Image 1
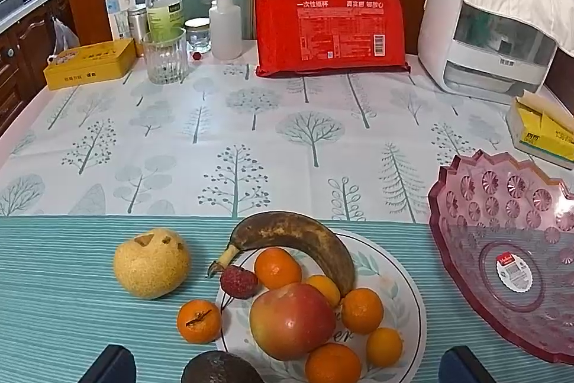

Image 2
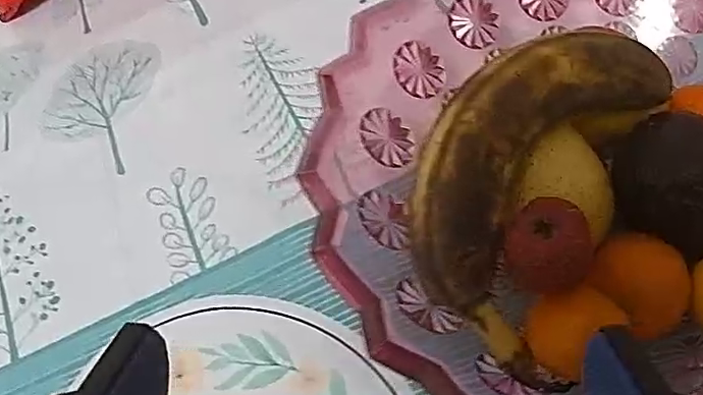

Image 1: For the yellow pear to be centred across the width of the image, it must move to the right.
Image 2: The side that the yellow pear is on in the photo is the right.
